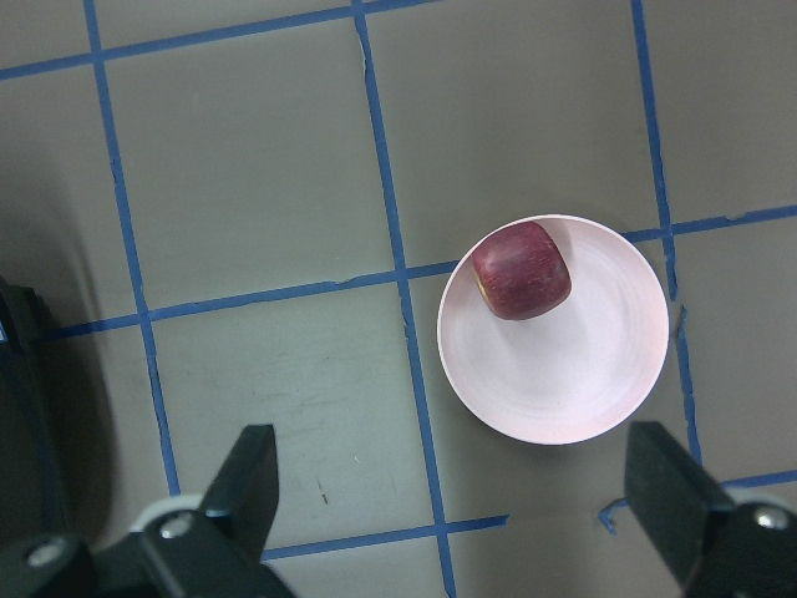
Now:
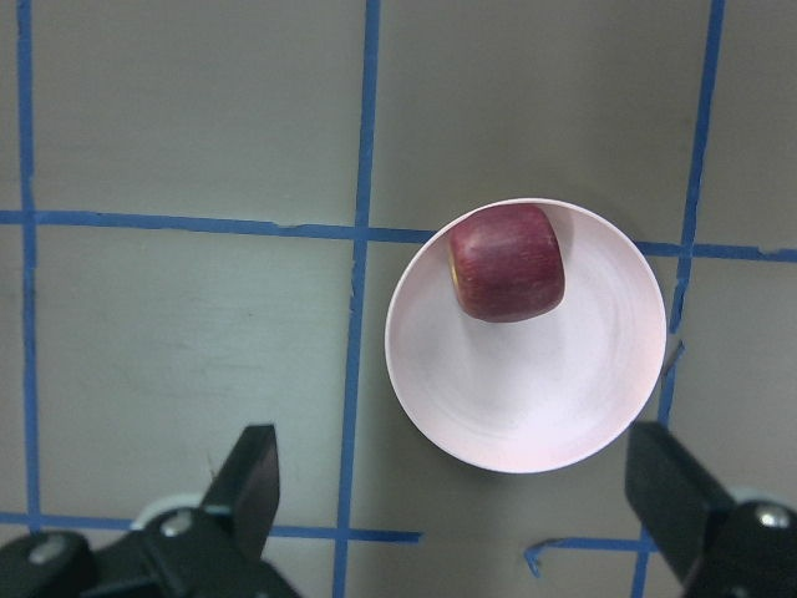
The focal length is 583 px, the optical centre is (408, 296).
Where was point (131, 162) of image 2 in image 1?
[215, 259]
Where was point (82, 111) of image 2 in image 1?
[173, 228]
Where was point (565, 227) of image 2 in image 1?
[563, 234]
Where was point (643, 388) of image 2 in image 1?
[659, 351]
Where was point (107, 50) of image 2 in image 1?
[184, 179]
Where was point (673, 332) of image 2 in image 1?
[673, 299]
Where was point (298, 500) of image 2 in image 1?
[397, 506]
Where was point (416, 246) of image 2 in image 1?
[447, 274]
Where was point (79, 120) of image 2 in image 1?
[171, 236]
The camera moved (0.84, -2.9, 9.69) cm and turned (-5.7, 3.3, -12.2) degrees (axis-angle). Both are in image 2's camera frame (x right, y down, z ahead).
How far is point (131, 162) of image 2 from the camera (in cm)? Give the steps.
In image 1: (215, 259)
Lens distortion: small
Without the rotation = (215, 259) rotated by (5.7, -3.3, 12.2) degrees = (193, 154)
Disparity in x = 193 − 131 = 62 px
Pixels from centre = 193 − 408 = -215 px
Depth = (focal length × move right − pixels from centre × move ahead) / disparity = (583 × 0.84 − (-215) × 9.69) / 62 = (489.72 − (-2083.35)) / 62 = 2573.07 / 62 = 41.5 cm
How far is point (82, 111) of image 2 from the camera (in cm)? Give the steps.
In image 1: (173, 228)
Lens distortion: small
Without the rotation = (173, 228) rotated by (5.7, -3.3, 12.2) degrees = (155, 112)
Disparity in x = 155 − 82 = 73 px
Pixels from centre = 155 − 408 = -253 px
Depth = (focal length × move right − pixels from centre × move ahead) / disparity = (583 × 0.84 − (-253) × 9.69) / 73 = (489.72 − (-2451.57)) / 73 = 2941.29 / 73 = 40.3 cm
